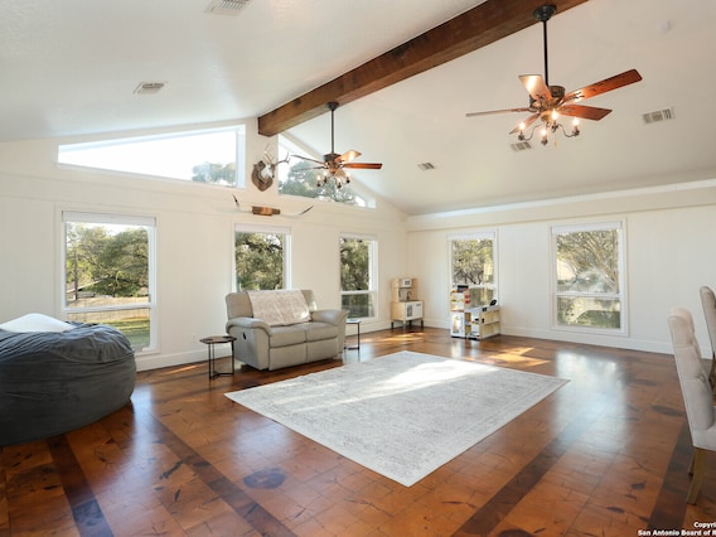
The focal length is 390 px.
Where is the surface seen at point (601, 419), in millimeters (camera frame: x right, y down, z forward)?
(2069, 1282, 3395)

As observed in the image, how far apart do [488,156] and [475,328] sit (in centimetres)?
297

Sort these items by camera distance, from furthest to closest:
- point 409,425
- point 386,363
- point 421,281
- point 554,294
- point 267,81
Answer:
point 421,281 > point 554,294 > point 386,363 > point 267,81 > point 409,425

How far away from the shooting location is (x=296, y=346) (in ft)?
16.6

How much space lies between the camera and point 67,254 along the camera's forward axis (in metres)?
4.45

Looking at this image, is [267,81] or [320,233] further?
[320,233]

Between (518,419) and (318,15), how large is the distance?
3655 millimetres

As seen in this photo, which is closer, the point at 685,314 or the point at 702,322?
the point at 685,314

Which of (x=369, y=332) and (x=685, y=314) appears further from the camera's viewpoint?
(x=369, y=332)

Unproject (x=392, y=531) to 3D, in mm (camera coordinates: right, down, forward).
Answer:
(167, 1287, 1917)

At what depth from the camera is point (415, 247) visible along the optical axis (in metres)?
8.96

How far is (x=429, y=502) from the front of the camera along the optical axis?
2.17 metres

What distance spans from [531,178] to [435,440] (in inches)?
197

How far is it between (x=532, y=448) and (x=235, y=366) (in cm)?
371

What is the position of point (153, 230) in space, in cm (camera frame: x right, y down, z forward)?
(-272, -51, 507)

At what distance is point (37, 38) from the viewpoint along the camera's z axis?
2198 millimetres

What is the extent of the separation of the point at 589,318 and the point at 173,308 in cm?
654

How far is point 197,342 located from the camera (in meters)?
5.39

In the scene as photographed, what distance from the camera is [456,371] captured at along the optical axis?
490 centimetres

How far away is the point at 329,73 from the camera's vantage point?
438cm

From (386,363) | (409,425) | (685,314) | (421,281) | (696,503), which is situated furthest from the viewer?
(421,281)

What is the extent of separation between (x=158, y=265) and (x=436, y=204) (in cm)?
548

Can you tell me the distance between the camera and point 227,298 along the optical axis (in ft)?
17.3
